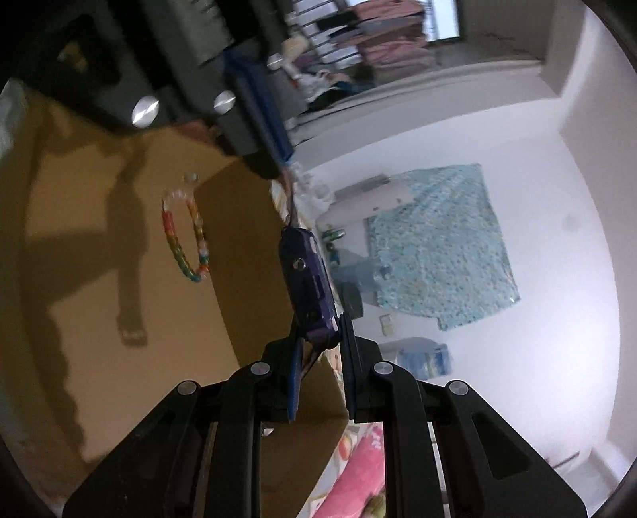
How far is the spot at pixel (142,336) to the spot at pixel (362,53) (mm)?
Roughly 2489 millimetres.
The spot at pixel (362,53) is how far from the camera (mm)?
Roughly 1607 millimetres.
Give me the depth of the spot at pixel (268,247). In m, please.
Roughly 0.225 metres.
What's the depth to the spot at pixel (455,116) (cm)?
Roughly 135.0 centimetres.
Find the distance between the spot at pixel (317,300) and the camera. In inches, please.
Roughly 3.8 inches.
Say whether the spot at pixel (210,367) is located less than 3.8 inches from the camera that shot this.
No.
